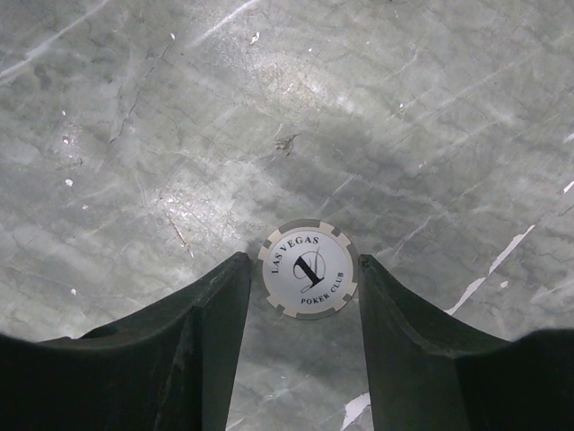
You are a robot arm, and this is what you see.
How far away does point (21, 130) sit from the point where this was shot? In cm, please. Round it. 15 cm
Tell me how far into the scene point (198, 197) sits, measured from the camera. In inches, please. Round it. 6 in
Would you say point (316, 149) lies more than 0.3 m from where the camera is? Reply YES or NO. NO
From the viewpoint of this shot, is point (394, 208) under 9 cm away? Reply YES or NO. NO
